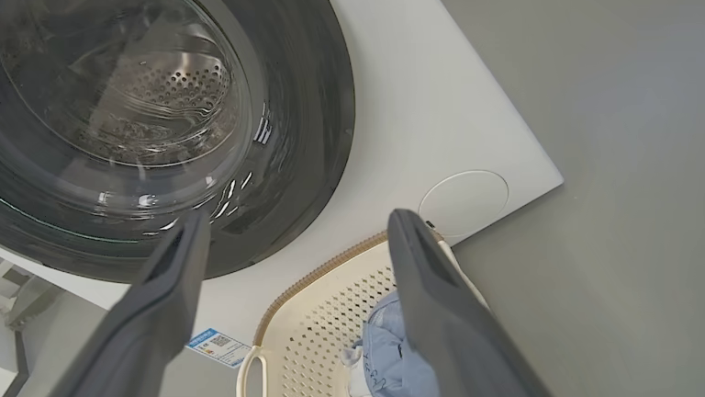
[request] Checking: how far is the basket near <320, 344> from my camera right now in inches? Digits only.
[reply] 24.6
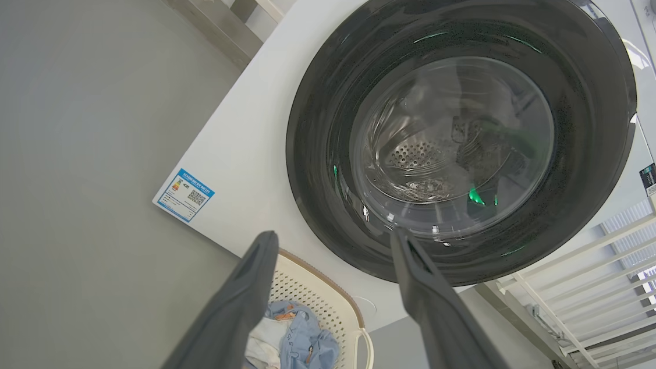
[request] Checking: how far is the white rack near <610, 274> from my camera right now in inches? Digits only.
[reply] 59.6
